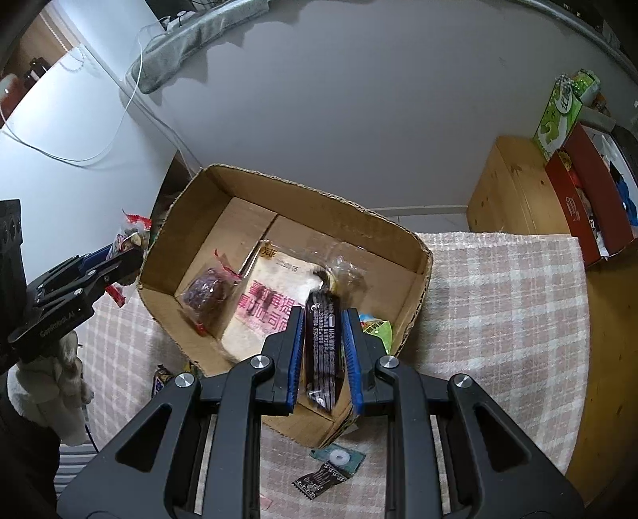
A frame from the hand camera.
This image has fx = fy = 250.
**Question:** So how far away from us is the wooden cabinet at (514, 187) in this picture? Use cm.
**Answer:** 46.9 centimetres

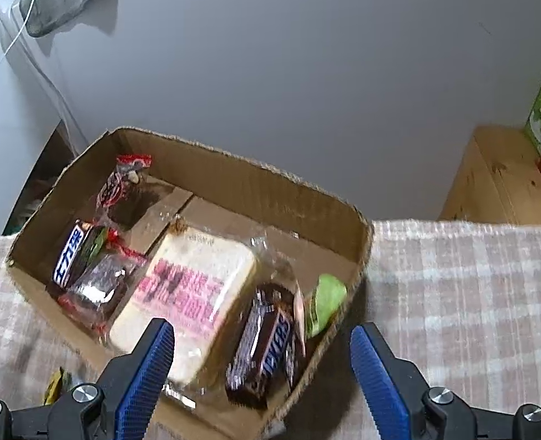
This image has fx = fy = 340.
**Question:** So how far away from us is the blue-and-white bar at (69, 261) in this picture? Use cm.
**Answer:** 25.9 centimetres

